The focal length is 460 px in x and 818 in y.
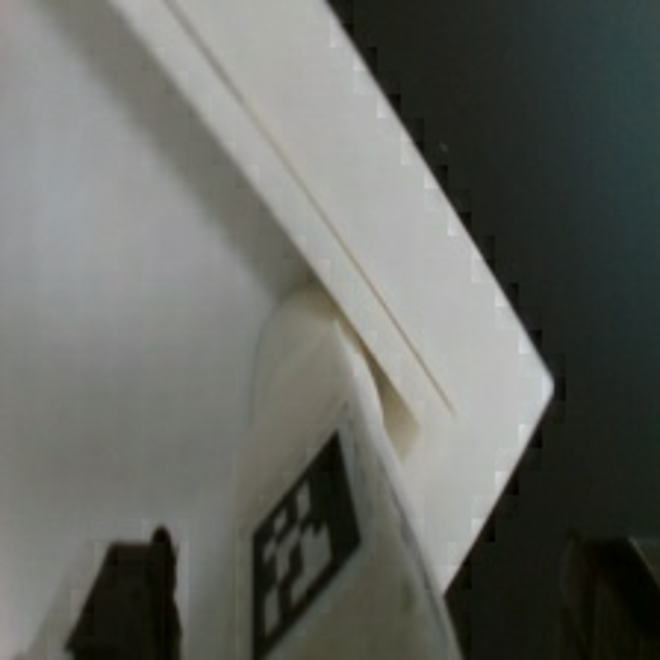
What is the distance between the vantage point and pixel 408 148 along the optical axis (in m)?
0.11

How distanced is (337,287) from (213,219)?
4.1 cm

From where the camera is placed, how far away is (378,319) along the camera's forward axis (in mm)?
115

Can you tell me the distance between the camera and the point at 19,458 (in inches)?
5.29

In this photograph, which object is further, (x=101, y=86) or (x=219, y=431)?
(x=219, y=431)

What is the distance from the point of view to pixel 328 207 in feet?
0.35

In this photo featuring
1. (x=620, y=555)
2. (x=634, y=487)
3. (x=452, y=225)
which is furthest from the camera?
(x=634, y=487)

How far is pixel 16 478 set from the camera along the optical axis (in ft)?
0.44

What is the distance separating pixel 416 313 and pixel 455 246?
13 mm

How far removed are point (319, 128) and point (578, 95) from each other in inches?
3.48

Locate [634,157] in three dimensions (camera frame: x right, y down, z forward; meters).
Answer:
(0.096, -0.030, 0.150)

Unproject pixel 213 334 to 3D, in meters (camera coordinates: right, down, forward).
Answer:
(-0.036, 0.002, 0.137)

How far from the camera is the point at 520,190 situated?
5.74 inches

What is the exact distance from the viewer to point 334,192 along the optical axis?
0.11 m

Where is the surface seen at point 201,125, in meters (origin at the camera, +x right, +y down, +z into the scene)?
(-0.036, -0.030, 0.126)

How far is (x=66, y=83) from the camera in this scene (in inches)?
4.66

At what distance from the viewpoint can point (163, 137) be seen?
0.409ft

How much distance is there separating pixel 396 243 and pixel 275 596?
0.06m

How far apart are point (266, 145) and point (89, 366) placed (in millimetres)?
68

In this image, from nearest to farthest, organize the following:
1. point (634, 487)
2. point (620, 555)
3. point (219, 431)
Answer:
1. point (620, 555)
2. point (219, 431)
3. point (634, 487)

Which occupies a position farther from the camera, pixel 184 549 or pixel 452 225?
pixel 184 549

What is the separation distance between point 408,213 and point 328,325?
0.084 feet

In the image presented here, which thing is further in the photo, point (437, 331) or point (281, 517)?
point (437, 331)
